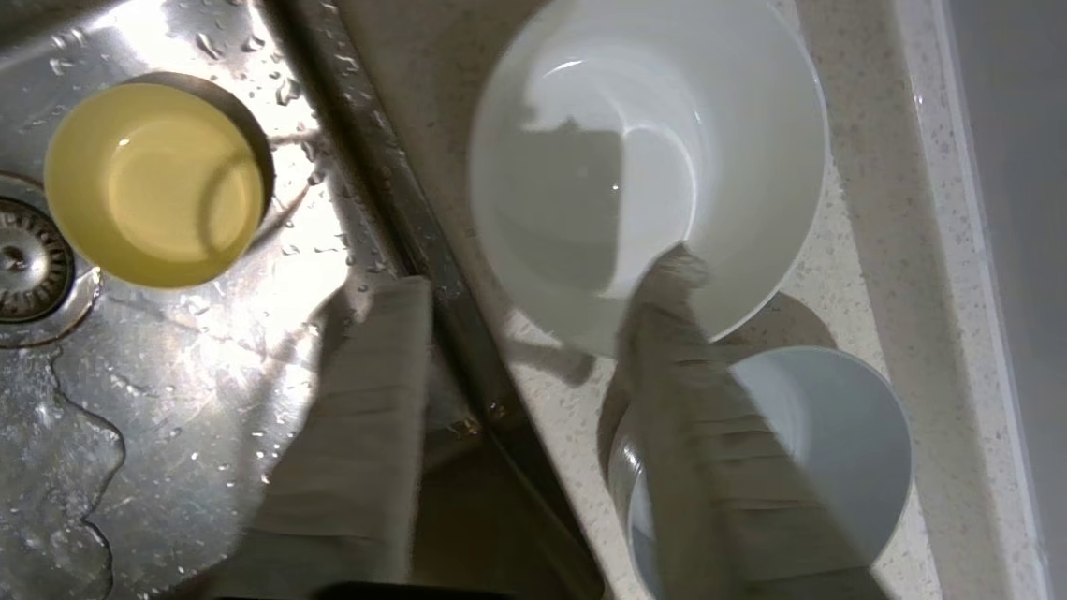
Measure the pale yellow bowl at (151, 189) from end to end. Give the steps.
Physical size ≈ 14.0 cm
Opposite edges: (104, 269), (215, 84)
Size in the image = √((215 − 104)² + (269 − 84)²) = 216 px
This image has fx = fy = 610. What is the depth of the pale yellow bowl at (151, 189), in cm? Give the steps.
Depth = focal length × physical size / size in the image = 610 × 14.0 / 216 = 39.5 cm
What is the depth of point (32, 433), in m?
0.433
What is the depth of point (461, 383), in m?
0.466
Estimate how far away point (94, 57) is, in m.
0.378
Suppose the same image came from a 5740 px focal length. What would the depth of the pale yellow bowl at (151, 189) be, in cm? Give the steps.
Depth = focal length × physical size / size in the image = 5740 × 14.0 / 216 = 372.0 cm
